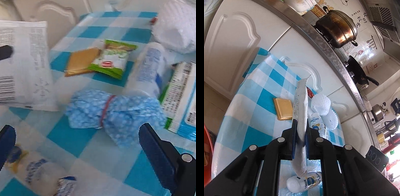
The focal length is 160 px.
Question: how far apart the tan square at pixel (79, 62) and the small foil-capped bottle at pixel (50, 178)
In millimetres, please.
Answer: 190 millimetres

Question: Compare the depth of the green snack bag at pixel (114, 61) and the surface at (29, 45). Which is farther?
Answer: The green snack bag at pixel (114, 61)

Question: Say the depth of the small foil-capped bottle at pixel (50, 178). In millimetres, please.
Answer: 154 millimetres

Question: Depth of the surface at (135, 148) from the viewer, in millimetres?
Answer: 157 millimetres

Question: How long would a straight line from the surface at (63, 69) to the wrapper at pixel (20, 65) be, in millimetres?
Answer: 104 millimetres

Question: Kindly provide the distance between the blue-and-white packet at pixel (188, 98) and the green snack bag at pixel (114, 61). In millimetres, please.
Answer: 118 millimetres

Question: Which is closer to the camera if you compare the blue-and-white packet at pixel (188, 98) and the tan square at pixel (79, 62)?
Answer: The blue-and-white packet

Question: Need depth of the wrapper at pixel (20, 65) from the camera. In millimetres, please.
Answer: 182 millimetres

